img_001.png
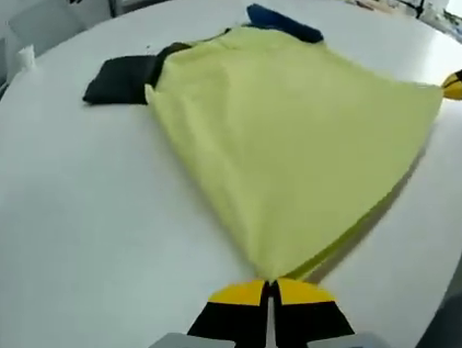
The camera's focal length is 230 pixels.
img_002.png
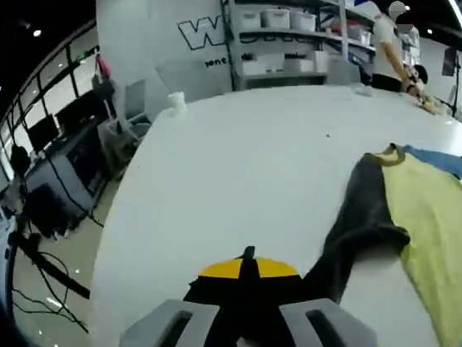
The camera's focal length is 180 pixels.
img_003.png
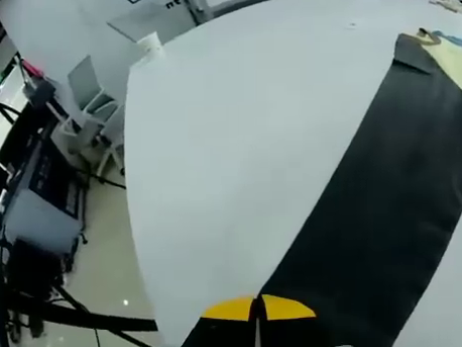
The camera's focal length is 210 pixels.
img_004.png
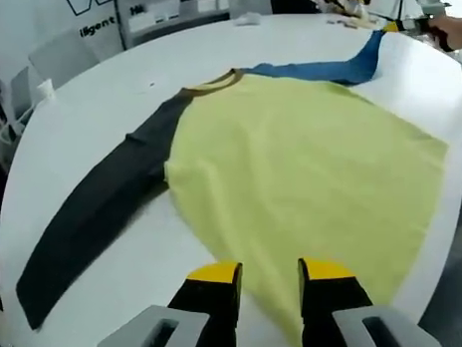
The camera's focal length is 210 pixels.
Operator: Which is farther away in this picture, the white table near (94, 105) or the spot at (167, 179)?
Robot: white table near (94, 105)
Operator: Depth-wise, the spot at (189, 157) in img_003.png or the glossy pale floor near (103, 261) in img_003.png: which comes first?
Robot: spot at (189, 157) in img_003.png
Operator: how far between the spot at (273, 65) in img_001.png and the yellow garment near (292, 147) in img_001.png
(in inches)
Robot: 6.4
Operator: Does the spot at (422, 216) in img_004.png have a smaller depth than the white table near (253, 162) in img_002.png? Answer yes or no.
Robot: Yes.
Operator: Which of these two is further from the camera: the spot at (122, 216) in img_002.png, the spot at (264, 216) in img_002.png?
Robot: spot at (122, 216) in img_002.png
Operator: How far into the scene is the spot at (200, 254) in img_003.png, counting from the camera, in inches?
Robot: 6.0
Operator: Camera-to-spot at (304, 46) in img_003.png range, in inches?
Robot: 11.5
